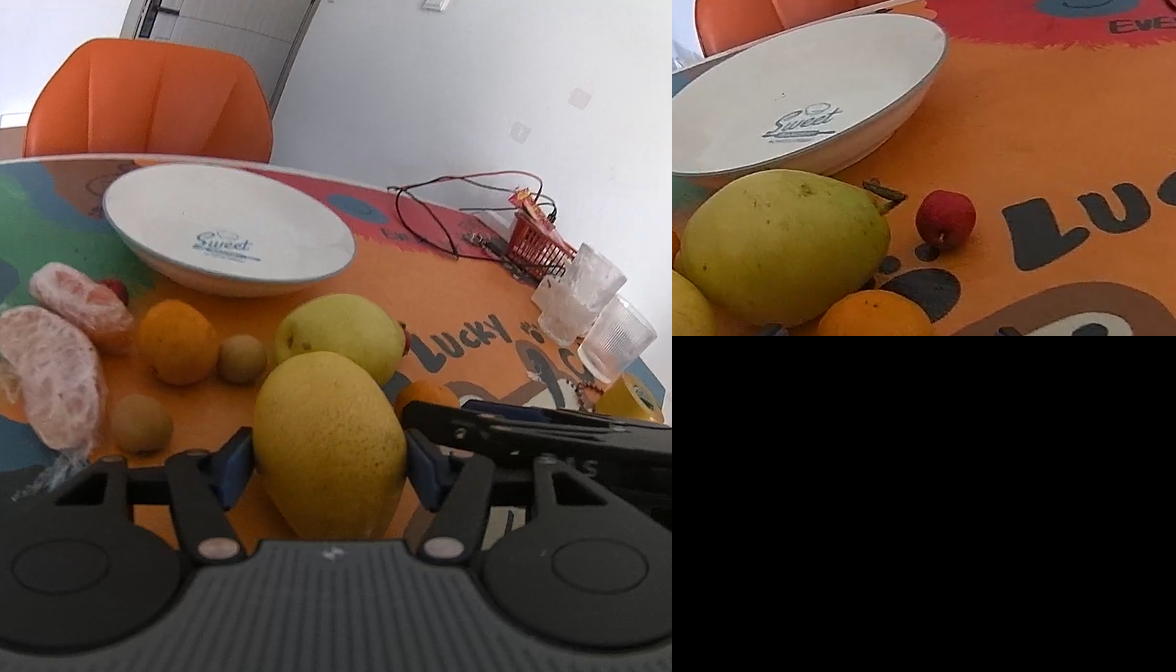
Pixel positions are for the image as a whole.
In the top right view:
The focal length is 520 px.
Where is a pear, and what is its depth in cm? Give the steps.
Pixel: (779, 248)
Endpoints: (725, 308), (841, 181)
Apparent span = sqrt((841 - 725)^2 + (308 - 181)^2) = 172 px
Actual span ≈ 6.4 cm
Distance from the camera = focal length * actual span / apparent span = 520 * 6.4 / 172 = 19.3 cm
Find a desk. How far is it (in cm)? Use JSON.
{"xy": [1115, 141], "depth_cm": 24.9}
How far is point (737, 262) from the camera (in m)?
0.175
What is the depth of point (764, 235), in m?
0.177
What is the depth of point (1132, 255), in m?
0.190
